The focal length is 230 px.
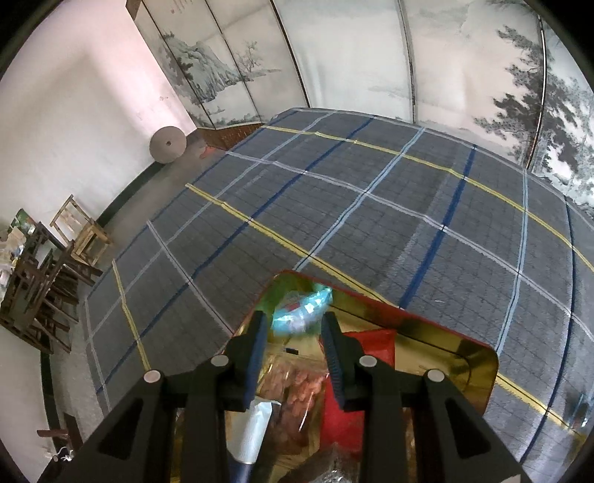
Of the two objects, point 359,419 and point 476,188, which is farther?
point 476,188

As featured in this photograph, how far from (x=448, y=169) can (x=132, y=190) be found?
3044mm

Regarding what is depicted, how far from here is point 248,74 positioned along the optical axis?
38.32 inches

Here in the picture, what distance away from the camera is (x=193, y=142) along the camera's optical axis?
8.053 ft

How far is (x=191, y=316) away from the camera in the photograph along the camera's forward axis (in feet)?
0.760

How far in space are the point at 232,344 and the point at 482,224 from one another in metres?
0.271

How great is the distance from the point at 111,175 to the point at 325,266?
2.946 meters

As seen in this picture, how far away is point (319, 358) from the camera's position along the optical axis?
152mm

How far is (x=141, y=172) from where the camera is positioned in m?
2.223

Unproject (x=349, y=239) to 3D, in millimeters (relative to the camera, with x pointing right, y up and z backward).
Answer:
(58, 18, -232)

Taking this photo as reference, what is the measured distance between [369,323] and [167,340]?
0.214 meters

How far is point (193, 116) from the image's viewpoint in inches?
62.99

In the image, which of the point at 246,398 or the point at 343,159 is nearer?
the point at 246,398

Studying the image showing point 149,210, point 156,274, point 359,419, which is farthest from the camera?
point 149,210

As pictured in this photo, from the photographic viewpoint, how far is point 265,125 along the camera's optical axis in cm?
47.3

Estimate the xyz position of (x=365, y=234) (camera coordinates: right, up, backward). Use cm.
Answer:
(7.6, 2.4, -23.0)

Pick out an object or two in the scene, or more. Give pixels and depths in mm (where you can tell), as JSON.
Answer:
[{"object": "round stone disc", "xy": [168, 144], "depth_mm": 2150}, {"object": "painted folding screen", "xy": [371, 56]}, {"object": "light blue candy packet", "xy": [303, 308]}]

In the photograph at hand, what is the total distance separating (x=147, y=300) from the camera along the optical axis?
0.875 ft
